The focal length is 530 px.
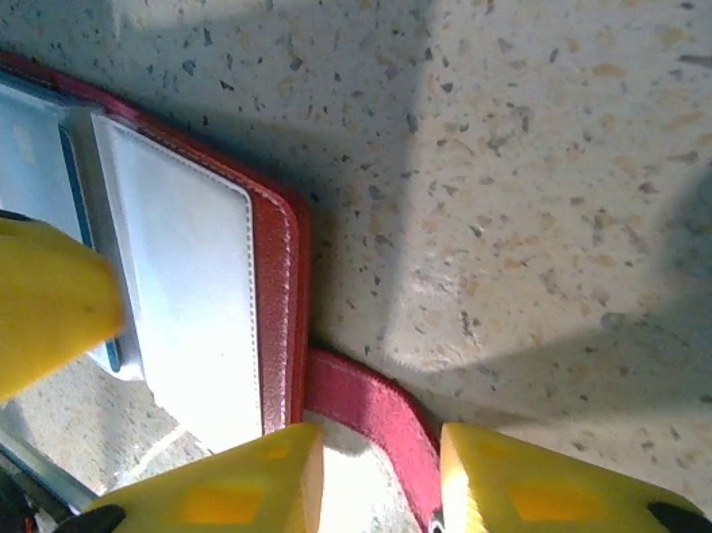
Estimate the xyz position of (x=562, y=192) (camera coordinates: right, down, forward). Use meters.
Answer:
(0.030, -0.011, 0.076)

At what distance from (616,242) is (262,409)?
9.2cm

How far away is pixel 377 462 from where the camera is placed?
5.22 inches

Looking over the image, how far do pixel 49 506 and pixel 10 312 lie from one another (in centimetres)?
38.7

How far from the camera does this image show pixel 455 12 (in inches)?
2.95

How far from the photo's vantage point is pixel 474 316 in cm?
9.6

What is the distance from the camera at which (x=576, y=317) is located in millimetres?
83

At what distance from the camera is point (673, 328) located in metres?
0.075

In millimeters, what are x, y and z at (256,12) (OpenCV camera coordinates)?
(-19, -47, 97)

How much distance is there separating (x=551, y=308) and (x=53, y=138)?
0.424ft

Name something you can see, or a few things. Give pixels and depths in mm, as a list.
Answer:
- thin red strap (374, 413): 122 mm
- blue card (18, 147): 156 mm
- grey pocket (196, 302): 133 mm

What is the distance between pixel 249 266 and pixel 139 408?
0.453ft

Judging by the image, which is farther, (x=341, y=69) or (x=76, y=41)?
(x=76, y=41)

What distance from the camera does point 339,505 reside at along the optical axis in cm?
15.3

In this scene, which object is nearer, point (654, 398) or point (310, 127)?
point (654, 398)

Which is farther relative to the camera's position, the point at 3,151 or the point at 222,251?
the point at 3,151

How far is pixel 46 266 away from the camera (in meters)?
0.105

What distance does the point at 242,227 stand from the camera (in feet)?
0.356
